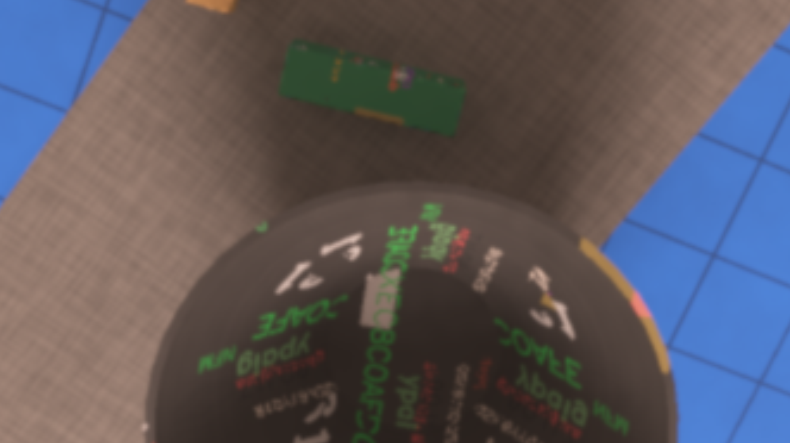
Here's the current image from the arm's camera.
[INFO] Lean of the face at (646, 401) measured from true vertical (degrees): 27
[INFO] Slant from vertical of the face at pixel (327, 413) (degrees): 39
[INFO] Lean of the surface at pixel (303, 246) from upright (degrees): 34
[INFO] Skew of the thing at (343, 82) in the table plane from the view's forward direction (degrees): 81
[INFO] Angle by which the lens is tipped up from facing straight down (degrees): 17
